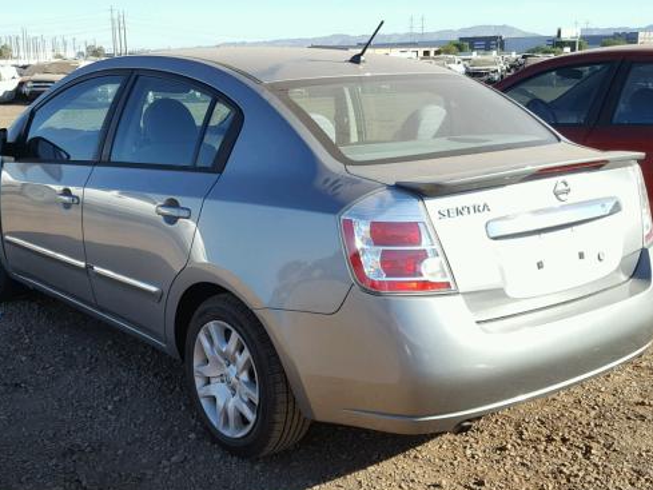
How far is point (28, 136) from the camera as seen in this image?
545 centimetres

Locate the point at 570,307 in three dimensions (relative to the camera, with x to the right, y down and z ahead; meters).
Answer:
(0.94, 0.24, 3.43)

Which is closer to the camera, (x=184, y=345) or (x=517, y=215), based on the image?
(x=517, y=215)

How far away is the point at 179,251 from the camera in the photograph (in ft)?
12.7

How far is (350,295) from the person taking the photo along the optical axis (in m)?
3.15

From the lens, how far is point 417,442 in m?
3.96

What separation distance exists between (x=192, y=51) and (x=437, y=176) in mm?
1859

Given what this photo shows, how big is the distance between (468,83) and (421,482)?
2.05 meters

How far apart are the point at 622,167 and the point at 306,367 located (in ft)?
5.26

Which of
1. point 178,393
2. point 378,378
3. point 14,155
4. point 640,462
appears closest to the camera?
point 378,378

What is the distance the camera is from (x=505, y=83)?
6961 millimetres

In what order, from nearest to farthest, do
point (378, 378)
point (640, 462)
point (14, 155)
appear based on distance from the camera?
point (378, 378), point (640, 462), point (14, 155)

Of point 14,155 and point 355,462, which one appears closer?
point 355,462

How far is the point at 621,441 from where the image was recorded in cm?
395

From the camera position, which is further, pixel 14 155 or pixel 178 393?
pixel 14 155

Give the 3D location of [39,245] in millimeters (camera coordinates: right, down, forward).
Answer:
(-1676, 0, 5149)

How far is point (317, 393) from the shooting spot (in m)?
3.35

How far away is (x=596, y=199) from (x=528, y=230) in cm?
43

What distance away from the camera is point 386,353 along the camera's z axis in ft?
10.2

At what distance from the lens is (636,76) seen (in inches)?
246

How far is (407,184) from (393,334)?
0.53 metres

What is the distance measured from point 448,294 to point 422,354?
234 mm

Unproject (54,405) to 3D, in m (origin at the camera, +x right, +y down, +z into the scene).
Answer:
(-1.37, 0.80, 4.41)
